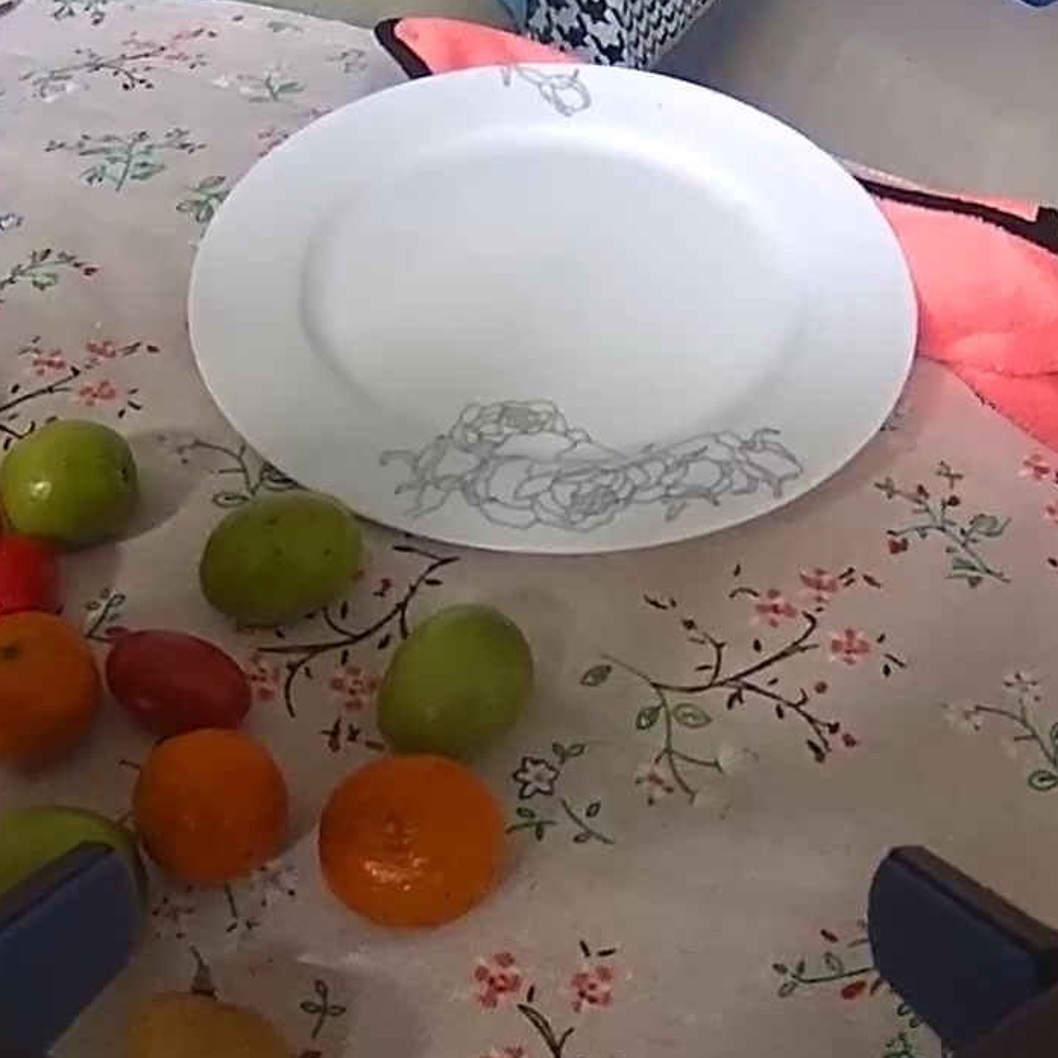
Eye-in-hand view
(1) In pixel coordinates where y counts downward from the top row, which of the green jujube or the orange near <412, 838> has the larger y value? Answer in JSON.
Solution: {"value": "the orange"}
(2) With the camera looking straight north, which compass direction, east or west, leads from the smaller tomato near <12, 580> toward the orange near <412, 838>? Answer in JSON.
Solution: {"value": "east"}
(3) If you stood beside the camera facing the same way as the lens, which side is the green jujube on, left or right? Answer in JSON.
Solution: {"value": "left"}
(4) Reading the image from its top edge downward, does the orange near <412, 838> come before the green jujube? Answer in JSON.
Solution: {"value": "no"}
(5) If a robot mixed up left and right and fetched what it thought was the right one of the smaller tomato near <12, 580> and the green jujube in this image, which would it bring, the green jujube or the smaller tomato near <12, 580>? Answer in JSON.
Solution: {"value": "the smaller tomato"}
(6) Should a gripper that must stay clear of the orange near <412, 838> avoid moving right from the red cherry tomato near <179, 679>, as seen by the camera? Answer in JSON.
Solution: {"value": "yes"}
